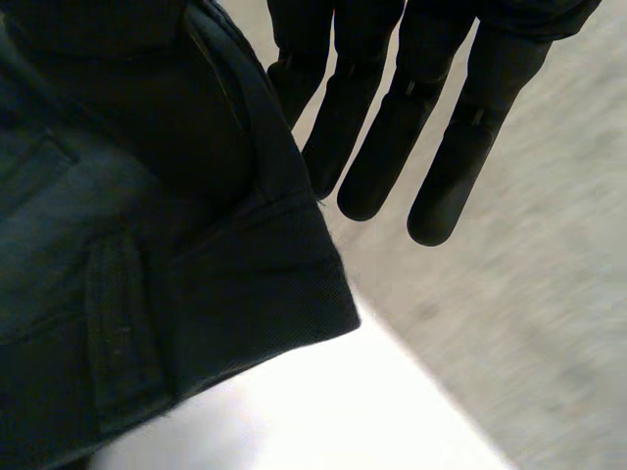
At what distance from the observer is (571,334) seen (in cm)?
50.4

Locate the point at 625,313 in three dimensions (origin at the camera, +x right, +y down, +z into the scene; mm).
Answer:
(392, 102, 475)

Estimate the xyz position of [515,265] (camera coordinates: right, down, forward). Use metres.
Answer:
(0.284, 0.047, 0.531)

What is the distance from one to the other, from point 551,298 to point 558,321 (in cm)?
3.2

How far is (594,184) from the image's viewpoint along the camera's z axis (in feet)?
1.568

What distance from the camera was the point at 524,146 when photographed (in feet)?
1.678

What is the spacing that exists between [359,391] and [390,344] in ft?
0.458

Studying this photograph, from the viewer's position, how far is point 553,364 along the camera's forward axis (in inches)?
20.30

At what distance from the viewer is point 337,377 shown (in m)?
0.465

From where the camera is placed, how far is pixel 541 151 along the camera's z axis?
502mm

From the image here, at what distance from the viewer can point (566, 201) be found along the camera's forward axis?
495 mm

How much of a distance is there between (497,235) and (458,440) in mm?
285

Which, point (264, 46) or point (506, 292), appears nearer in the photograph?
point (506, 292)

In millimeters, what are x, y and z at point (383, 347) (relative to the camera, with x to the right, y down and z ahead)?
(109, 171, 570)

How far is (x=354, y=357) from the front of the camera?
510mm

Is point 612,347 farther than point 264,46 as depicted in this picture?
No

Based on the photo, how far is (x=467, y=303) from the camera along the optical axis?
564 mm

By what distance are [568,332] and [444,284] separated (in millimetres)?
167

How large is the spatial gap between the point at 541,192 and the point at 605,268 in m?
0.122

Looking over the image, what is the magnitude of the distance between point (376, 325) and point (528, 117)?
36.5 cm

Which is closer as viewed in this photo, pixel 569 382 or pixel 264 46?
pixel 569 382
